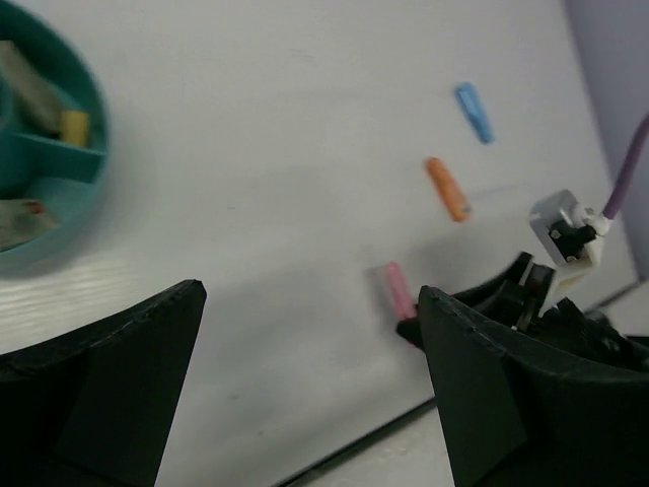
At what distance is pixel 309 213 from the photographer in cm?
38.9

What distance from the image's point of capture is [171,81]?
0.342m

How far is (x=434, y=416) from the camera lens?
0.425m

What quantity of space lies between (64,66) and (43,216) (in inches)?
3.68

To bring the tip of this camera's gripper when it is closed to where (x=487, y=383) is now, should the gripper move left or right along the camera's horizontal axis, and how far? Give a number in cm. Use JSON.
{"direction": "right", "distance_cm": 4.2}

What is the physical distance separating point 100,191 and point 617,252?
2.482 ft

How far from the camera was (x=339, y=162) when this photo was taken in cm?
41.4

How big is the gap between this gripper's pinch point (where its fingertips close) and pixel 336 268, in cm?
24.6

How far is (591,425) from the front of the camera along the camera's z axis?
54 millimetres

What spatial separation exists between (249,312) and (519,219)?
0.399 m

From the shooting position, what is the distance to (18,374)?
0.206 feet

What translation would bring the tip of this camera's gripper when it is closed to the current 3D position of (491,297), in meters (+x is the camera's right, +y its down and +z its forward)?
(0.128, 0.020, 0.140)

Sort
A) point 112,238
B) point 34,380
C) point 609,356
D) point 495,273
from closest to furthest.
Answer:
point 34,380
point 609,356
point 112,238
point 495,273

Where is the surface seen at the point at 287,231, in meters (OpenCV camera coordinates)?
(-0.035, -0.014, 0.375)

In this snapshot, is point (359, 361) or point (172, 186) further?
point (359, 361)

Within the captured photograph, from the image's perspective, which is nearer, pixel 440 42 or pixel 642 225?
pixel 440 42

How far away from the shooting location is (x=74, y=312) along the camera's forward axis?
285 mm

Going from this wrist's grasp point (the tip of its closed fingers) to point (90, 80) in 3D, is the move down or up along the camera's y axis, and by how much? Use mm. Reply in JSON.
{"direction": "up", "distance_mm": 114}

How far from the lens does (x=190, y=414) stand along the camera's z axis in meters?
0.313

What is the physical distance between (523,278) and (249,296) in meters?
0.224

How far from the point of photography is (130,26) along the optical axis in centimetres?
33.1

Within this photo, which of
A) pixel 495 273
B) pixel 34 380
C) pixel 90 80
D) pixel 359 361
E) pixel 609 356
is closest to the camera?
pixel 34 380

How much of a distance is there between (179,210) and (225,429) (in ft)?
0.604

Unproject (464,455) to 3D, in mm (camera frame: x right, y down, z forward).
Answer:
(36, 53, 100)

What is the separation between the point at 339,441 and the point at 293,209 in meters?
0.223

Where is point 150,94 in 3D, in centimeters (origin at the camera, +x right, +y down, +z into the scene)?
(-14.6, -12.8, 33.2)

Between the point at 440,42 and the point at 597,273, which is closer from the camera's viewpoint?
the point at 440,42
